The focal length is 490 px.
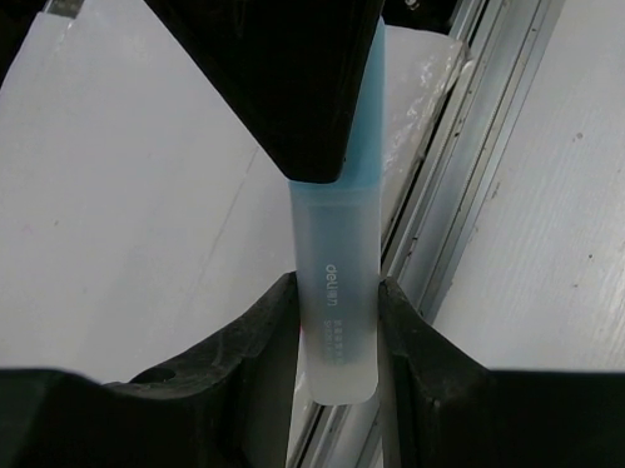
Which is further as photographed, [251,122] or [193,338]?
[193,338]

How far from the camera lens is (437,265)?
350mm

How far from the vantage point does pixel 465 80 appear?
37.4 centimetres

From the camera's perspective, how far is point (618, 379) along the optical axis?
0.032 metres

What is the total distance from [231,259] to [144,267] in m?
0.102

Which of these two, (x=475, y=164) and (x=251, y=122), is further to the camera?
(x=475, y=164)

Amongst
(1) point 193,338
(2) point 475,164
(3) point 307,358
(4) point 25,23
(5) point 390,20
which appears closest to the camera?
(3) point 307,358

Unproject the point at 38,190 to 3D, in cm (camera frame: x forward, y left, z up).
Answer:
(59.1, 31.4, 5.0)

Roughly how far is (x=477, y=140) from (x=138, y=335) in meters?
0.344

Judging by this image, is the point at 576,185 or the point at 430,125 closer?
the point at 576,185

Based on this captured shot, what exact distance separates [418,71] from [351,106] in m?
0.312

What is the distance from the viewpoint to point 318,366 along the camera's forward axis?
0.146m

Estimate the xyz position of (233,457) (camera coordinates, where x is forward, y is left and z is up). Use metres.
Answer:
(0.070, 0.011, -0.031)

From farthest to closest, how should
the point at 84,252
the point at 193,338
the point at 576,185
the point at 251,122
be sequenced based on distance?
the point at 84,252, the point at 193,338, the point at 576,185, the point at 251,122

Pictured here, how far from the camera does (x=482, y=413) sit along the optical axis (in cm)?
3.4

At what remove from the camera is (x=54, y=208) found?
0.569 metres

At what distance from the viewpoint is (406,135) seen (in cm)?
37.7

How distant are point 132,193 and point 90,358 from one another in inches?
6.50

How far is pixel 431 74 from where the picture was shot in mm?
378

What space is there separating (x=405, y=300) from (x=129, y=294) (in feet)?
1.371

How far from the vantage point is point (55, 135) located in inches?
23.63

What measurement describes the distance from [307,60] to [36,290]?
0.554 m

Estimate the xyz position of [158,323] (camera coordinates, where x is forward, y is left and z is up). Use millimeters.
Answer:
(459, 138, -81)
